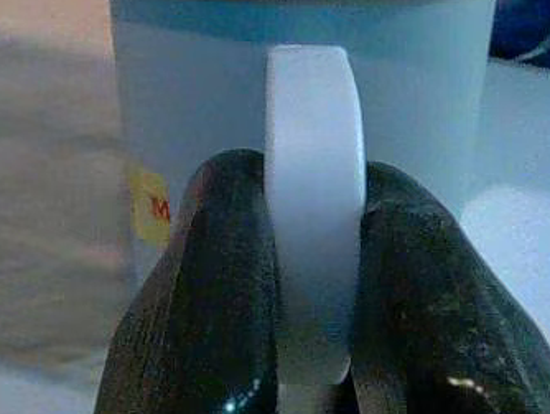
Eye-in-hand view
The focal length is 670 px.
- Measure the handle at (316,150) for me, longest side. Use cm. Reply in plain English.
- Around 4.8 cm, longest side.
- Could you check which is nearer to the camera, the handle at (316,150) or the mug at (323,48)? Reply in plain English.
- The handle is the nearer one.
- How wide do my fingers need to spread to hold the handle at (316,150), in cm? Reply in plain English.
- roughly 1.0 cm
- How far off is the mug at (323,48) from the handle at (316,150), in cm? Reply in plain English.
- That's roughly 3.0 cm.
